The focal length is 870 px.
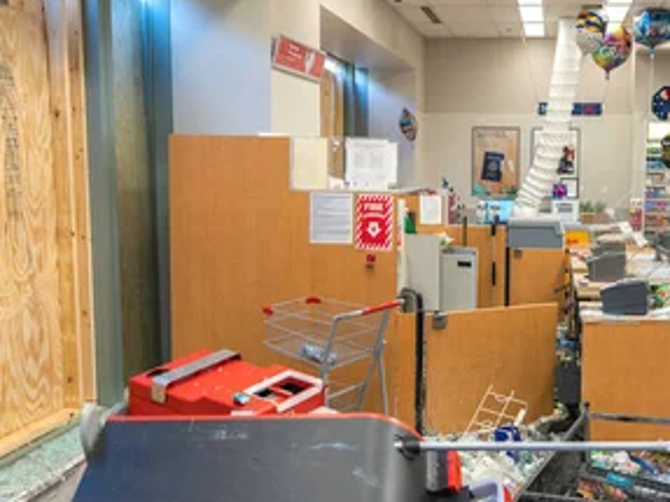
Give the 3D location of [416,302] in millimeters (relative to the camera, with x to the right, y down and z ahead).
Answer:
(479, 299, 5053)

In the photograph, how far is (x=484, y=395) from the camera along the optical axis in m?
5.07

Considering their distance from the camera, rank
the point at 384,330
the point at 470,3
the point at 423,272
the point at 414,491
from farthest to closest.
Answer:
1. the point at 470,3
2. the point at 423,272
3. the point at 384,330
4. the point at 414,491

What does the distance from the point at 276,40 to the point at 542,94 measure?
7.99m

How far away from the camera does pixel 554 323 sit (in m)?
5.31

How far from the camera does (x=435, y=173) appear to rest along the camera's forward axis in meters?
13.6

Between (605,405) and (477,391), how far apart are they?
0.86 m

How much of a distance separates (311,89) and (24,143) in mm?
2732

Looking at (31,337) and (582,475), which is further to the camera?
(31,337)

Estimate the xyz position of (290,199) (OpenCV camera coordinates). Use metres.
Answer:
(-0.25, -0.30, 5.31)

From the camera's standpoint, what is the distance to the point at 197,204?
5474mm

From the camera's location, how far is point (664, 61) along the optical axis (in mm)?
12151

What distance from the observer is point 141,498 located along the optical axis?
6.98 feet

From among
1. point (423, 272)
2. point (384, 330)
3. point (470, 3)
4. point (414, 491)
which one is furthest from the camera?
point (470, 3)

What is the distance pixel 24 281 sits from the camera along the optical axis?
4.76 meters

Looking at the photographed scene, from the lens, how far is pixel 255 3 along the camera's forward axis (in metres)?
6.02

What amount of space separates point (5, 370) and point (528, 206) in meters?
6.14

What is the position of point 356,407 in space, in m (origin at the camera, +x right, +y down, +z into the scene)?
(0.13, 0.89, 4.97)

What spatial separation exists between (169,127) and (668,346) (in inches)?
142

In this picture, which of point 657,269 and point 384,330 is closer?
point 384,330

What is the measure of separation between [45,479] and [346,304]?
1829 millimetres

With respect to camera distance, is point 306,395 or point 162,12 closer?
point 306,395

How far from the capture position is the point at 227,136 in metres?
5.42
